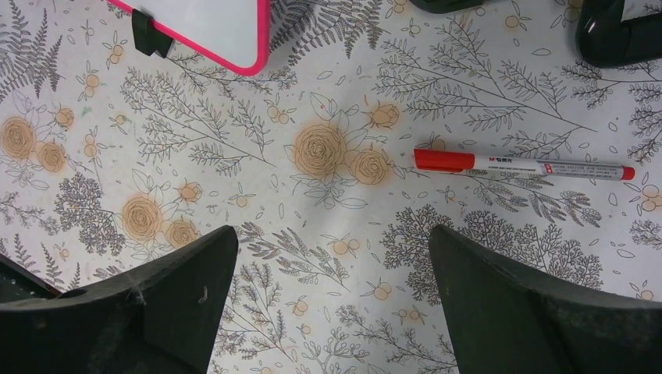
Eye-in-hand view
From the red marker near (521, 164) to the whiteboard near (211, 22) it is 227 millimeters.
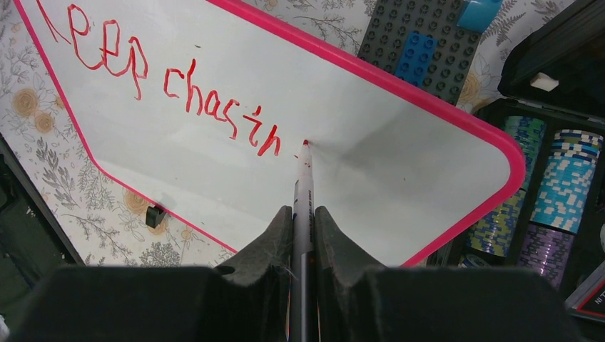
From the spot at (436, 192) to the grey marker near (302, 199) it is 80 millimeters.
